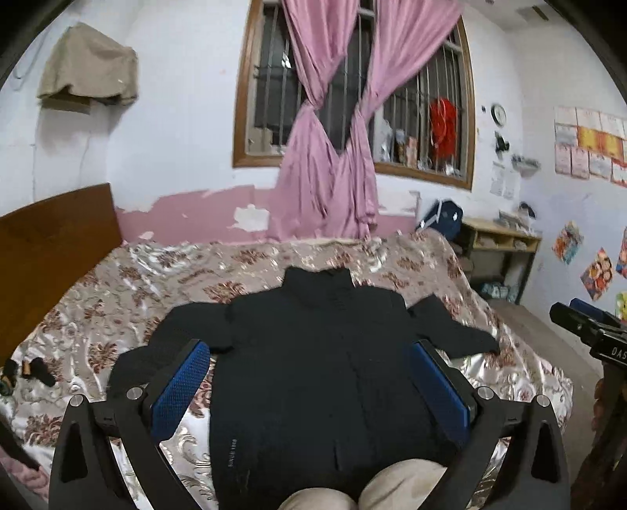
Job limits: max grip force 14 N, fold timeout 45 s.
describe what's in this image A gripper camera view of a bedroom with a black long-sleeved garment spread out on a patterned bed, pink curtains at a barred window and a desk in the far corner.
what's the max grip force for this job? The max grip force is 14 N.
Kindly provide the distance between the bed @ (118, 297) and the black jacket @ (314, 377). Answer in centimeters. ~92.4 centimetres
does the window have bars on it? Yes, there are vertical bars across the window.
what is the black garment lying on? It's lying on the bed, on top of the shiny floral-patterned cover.
